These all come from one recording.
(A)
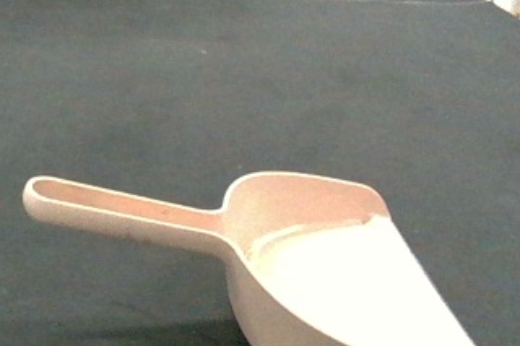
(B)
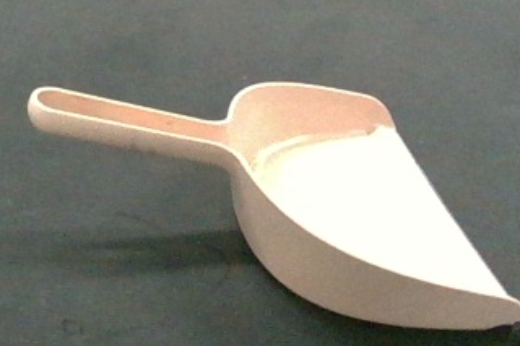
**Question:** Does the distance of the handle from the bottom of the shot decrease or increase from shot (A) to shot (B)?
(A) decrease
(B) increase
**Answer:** B

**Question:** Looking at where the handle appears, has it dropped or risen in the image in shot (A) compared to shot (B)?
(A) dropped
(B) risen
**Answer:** A

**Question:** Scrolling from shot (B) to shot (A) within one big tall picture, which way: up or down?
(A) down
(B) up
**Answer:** B

